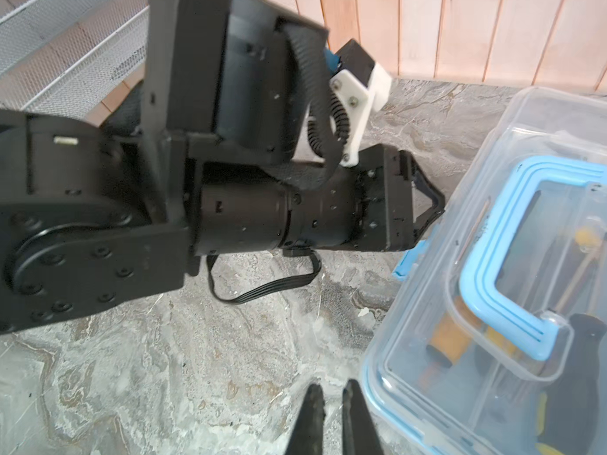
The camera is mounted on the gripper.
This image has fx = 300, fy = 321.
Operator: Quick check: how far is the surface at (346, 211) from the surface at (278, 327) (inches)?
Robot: 7.4 in
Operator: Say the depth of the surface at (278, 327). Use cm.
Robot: 33.0 cm
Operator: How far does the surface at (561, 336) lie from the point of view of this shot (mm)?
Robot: 126 mm
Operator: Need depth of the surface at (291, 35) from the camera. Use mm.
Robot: 117 mm
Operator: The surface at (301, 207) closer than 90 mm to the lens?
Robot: no
